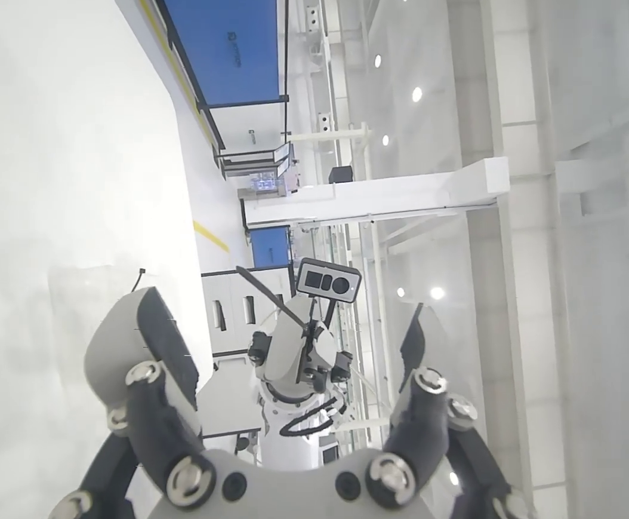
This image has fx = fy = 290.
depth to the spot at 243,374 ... 1.21m.
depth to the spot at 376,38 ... 4.56m.
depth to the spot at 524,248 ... 2.72m.
